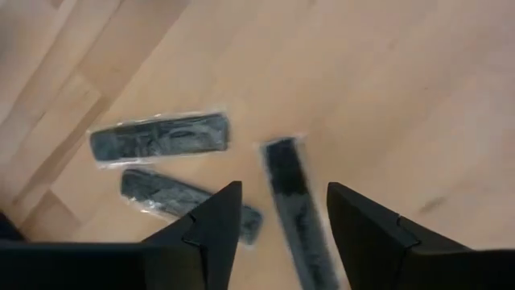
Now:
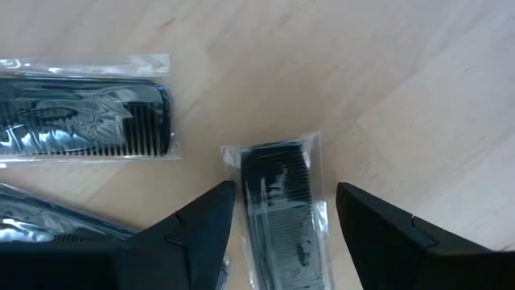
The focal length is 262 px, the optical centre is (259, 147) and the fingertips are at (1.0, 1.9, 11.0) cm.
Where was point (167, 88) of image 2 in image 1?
[226, 117]
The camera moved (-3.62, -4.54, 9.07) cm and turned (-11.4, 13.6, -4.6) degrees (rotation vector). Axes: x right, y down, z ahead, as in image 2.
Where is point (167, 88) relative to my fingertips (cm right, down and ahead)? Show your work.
Same point in image 1: (226, 117)
Lens distortion: small
With the camera's turn undone = (226, 117) rotated by (11.4, -13.6, 4.6) degrees = (161, 53)
Disparity in y = 53 - 88 = -35 px
Pixels from centre = 53 - 147 = -94 px
Depth = (focal length · move down - pixels from centre · move ahead) / disparity = (262 · (-4.54) - (-94) · 9.07) / (-35) = (-1189.48 - (-852.58)) / (-35) = -336.9 / (-35) = 9.6 cm
Right of the camera = (x - centre x) · depth / focal length = (167 - 259) · 9.6 / 262 = -3.4 cm
Down from the camera = (y - centre y) · depth / focal length = (88 - 147) · 9.6 / 262 = -2.2 cm
Offset = (right, down, depth) - fingertips = (-3.4, -2.2, 9.6) - (1.0, 1.9, 11.0) = (-4.4, -4.1, -1.4) cm
Between the fingers? no
